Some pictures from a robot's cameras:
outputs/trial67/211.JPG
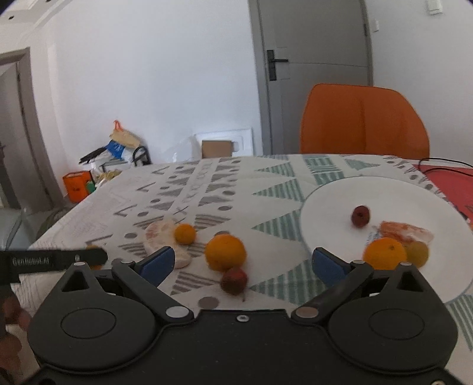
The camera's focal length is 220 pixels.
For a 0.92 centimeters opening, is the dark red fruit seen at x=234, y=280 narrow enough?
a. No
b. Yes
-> a.
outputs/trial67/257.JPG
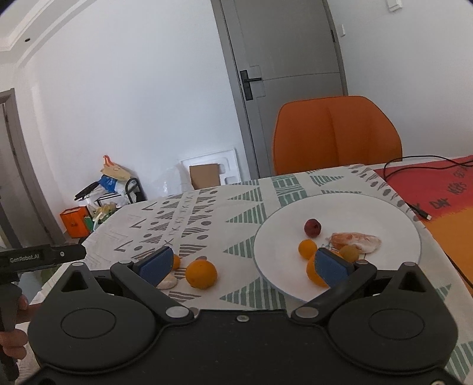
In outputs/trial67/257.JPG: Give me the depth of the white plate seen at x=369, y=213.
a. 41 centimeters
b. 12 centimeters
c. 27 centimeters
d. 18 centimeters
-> c.
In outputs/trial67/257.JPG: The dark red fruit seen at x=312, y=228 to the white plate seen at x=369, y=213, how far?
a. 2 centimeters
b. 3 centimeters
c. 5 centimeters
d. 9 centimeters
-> d.
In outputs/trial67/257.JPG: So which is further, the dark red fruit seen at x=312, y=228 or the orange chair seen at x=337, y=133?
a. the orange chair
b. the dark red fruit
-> a.
